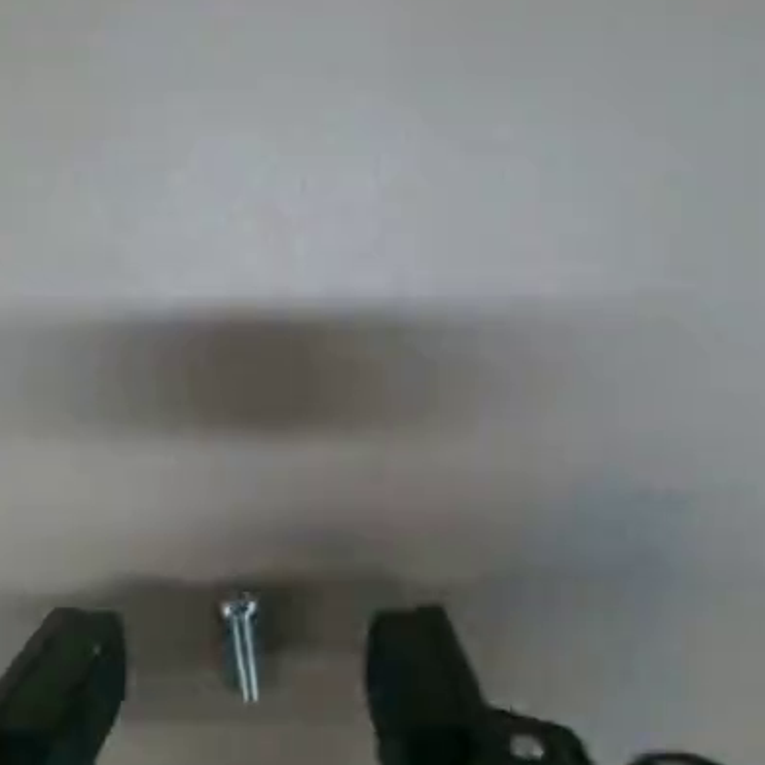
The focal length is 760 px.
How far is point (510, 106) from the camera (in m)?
0.172
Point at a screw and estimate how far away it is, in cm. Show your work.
Location: (238, 612)
Edge pixels: (239, 594), (239, 688)
Apparent size = 688 - 594 = 94 px
Actual size ≈ 2.3 cm
Depth = focal length * actual size / apparent size = 760 * 2.3 / 94 = 18.6 cm
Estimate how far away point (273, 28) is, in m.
0.170
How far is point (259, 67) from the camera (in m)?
0.171
